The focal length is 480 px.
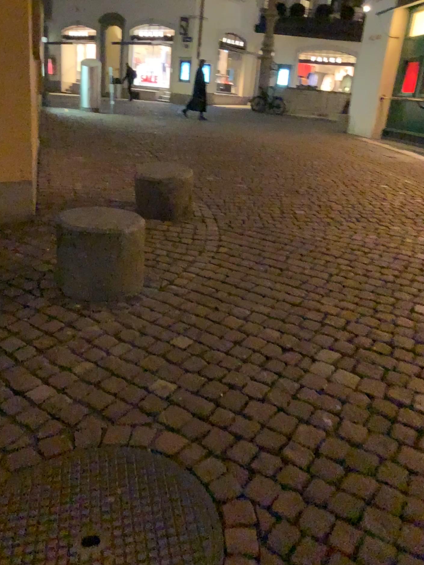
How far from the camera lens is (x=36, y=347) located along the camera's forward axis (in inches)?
89.2

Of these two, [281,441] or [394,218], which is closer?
[281,441]

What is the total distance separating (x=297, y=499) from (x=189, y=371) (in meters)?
0.78

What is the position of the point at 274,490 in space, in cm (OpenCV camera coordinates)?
(20, 66, 152)

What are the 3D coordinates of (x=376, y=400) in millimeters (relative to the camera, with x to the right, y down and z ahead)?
(671, 484, 1956)

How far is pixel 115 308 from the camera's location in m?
2.64

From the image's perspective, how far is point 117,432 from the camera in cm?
175

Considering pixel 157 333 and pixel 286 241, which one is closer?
pixel 157 333

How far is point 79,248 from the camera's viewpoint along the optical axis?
2566mm

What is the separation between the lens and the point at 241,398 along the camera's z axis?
1.95 metres

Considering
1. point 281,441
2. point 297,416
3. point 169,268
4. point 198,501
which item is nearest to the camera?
point 198,501

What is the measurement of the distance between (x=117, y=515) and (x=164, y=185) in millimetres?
2945

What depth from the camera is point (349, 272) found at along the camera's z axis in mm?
3218

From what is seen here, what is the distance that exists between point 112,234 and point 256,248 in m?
1.35

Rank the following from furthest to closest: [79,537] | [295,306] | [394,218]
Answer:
[394,218]
[295,306]
[79,537]

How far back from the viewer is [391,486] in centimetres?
155

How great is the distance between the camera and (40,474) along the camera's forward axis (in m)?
1.56

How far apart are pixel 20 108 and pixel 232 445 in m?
2.82

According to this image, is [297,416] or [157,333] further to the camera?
[157,333]

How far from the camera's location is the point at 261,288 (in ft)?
9.67

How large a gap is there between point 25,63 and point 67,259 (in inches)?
61.7

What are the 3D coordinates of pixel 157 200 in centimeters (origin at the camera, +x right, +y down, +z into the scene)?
(-44, -66, 385)

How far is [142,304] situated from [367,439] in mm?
1420
